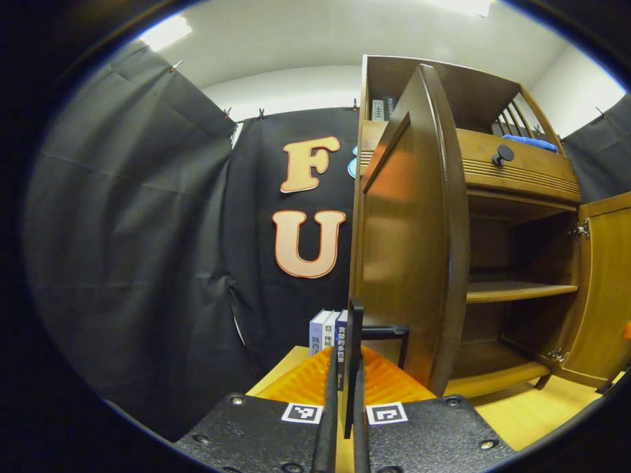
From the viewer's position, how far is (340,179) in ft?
2.903

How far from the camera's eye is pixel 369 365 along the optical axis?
0.330ft

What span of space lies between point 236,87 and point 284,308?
220.9 centimetres

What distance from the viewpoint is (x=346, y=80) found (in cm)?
108.5

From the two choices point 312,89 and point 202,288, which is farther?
point 312,89

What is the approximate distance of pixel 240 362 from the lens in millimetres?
843

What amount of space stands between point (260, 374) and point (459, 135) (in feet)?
4.384

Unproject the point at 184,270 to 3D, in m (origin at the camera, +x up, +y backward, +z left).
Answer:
(-0.144, -0.751, 0.519)

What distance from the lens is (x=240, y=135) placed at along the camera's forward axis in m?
1.083

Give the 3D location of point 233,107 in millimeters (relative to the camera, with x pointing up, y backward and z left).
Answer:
(1145, -1393, 698)

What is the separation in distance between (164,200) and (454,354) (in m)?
0.915

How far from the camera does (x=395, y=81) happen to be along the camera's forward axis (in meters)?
0.576

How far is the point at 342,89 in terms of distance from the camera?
106.0 cm

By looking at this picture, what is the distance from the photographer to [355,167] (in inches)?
34.35

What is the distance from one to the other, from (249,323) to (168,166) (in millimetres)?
862

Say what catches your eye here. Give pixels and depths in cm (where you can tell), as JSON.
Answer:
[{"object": "cabinet", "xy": [510, 173], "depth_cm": 29.0}, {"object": "bench", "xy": [531, 414]}]

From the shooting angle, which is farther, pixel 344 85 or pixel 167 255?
pixel 344 85
